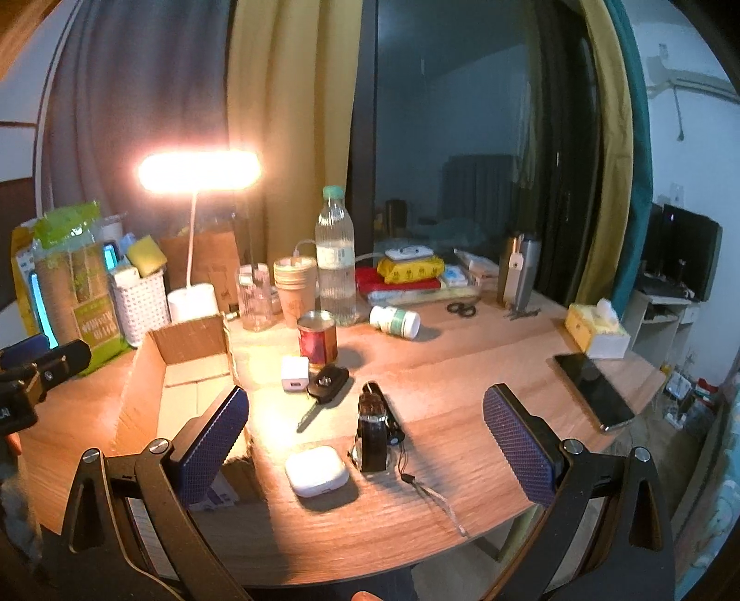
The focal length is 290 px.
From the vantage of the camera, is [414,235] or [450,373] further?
[414,235]

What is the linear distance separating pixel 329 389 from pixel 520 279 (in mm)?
418

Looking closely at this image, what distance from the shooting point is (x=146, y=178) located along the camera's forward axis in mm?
237

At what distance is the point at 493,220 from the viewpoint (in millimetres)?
1058

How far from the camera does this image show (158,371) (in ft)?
1.025

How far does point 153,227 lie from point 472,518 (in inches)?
29.28

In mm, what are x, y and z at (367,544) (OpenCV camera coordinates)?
(1, 189, 163)

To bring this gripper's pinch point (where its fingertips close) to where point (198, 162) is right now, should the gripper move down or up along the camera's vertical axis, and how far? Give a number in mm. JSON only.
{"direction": "up", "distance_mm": 208}

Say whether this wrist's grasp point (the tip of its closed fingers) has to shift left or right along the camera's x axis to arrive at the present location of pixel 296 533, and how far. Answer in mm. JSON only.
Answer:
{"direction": "left", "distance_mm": 57}

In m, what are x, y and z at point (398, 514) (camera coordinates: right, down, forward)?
(0.028, 0.178, 0.190)

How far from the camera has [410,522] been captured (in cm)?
18.2

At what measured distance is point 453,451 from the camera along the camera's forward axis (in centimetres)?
25.2

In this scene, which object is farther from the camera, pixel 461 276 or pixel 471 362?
pixel 461 276

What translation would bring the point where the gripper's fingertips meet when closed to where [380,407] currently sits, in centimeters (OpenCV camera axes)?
(1.2, 5.3, 10.6)

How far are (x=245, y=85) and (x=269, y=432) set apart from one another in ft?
1.975

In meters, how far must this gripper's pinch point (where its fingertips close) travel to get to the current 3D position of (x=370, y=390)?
0.202

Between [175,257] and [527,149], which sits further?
[527,149]

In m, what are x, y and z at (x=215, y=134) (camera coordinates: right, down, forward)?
(-0.299, -0.335, 0.436)

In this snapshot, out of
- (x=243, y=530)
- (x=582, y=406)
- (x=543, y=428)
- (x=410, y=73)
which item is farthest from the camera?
(x=410, y=73)

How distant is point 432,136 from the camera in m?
0.761

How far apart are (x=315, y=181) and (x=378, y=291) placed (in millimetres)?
272

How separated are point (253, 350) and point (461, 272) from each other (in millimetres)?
499

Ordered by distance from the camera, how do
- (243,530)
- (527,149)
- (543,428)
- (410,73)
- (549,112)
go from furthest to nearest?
1. (527,149)
2. (549,112)
3. (410,73)
4. (243,530)
5. (543,428)

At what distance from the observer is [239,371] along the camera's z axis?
36.8cm

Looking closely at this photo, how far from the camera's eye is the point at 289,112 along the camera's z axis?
0.472 m

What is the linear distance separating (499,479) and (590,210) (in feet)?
3.672

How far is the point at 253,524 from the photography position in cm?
17.1
